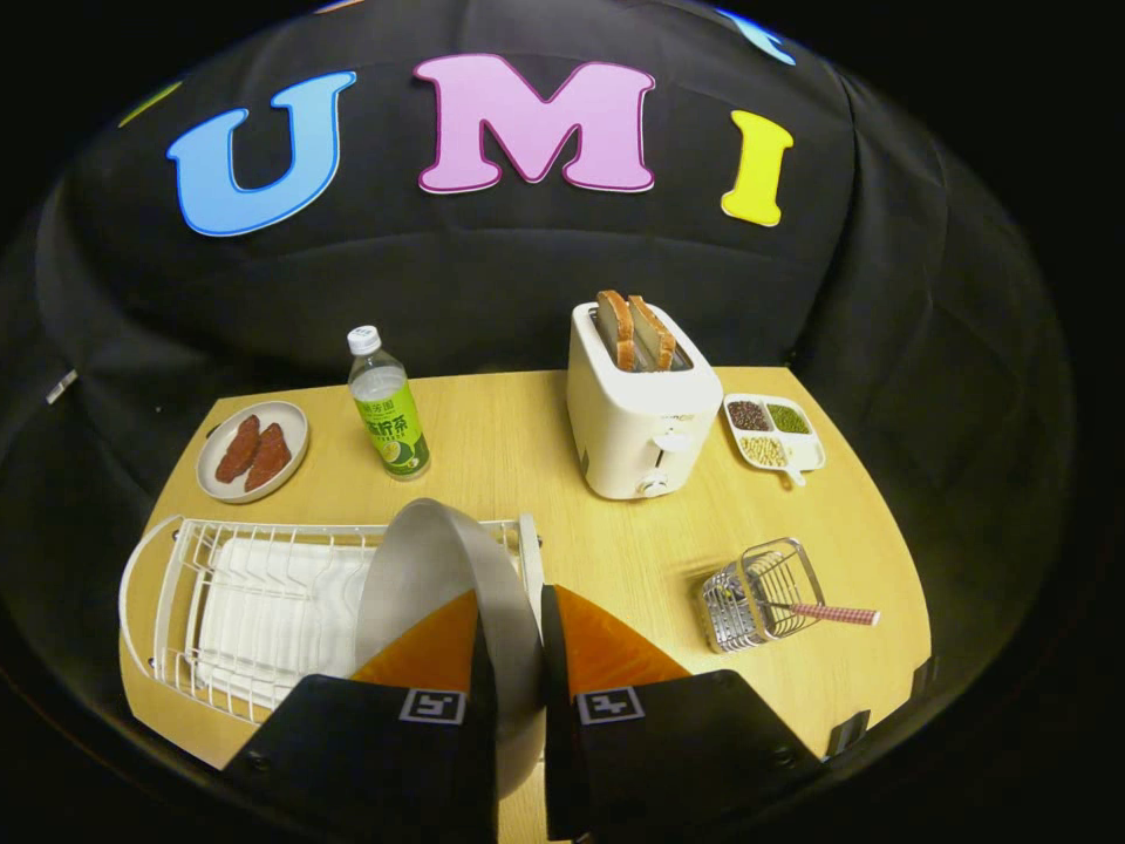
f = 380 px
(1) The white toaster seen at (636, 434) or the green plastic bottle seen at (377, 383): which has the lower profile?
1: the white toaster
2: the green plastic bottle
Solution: 1
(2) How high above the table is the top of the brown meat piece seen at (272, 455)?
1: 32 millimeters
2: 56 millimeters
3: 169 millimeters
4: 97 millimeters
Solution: 1
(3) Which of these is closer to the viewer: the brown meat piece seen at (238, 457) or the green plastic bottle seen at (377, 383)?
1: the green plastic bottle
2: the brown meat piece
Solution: 1
